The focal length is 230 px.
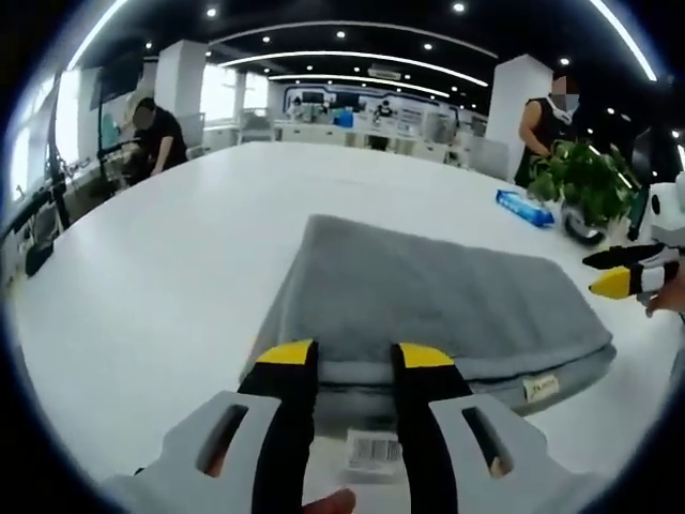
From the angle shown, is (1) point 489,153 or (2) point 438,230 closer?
(2) point 438,230

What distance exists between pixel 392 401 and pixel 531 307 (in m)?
0.140

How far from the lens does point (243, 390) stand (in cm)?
6.1

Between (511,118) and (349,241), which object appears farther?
(511,118)

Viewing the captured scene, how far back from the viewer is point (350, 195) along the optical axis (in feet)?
1.240

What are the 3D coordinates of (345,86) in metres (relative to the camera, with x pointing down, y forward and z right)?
(-4.280, 4.875, -0.166)

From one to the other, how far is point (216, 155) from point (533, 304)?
89.2 centimetres

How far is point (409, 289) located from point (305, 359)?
8.5 cm

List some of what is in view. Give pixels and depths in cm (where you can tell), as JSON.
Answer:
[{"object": "small sewn label", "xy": [541, 388]}, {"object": "potted plant", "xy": [583, 182]}, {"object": "small white barcode tag", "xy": [375, 452]}, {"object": "white table", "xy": [160, 280], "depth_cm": 15.1}, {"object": "grey folded towel", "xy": [428, 296], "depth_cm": 14.4}]

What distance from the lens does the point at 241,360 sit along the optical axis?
0.113 metres

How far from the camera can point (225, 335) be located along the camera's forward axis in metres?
0.125

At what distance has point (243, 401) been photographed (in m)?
0.055

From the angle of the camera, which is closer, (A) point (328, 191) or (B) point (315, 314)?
(B) point (315, 314)

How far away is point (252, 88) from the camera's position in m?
4.456

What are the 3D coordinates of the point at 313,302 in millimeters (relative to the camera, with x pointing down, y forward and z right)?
(32, 132, -23)

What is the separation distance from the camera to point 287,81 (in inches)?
187.38

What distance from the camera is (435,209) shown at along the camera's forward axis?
37.5cm

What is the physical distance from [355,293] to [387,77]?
6.508 m
